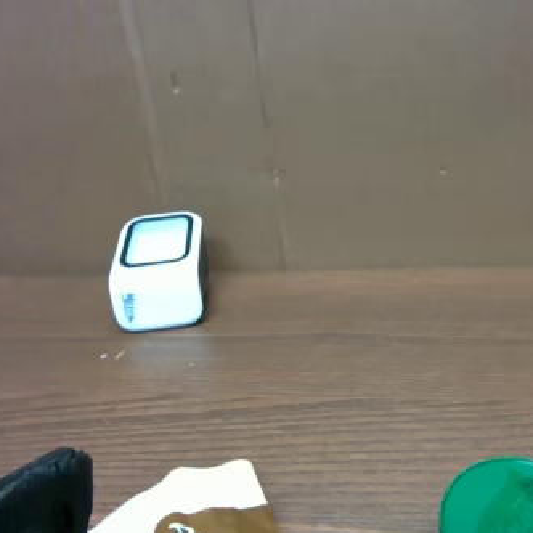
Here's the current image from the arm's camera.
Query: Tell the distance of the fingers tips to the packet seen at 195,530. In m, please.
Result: My estimate: 0.210 meters.
